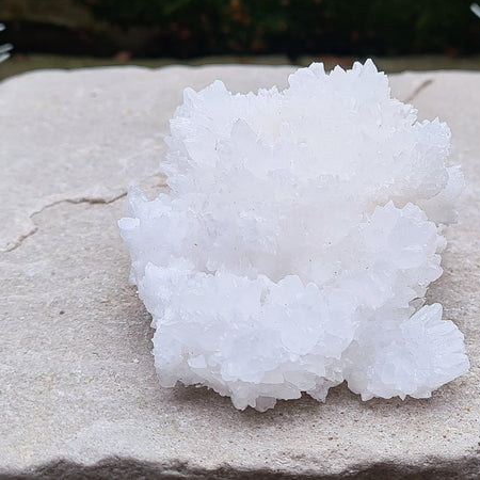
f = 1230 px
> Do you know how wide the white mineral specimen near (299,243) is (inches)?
about 3.1 in
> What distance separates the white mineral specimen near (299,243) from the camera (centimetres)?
about 28.3 cm
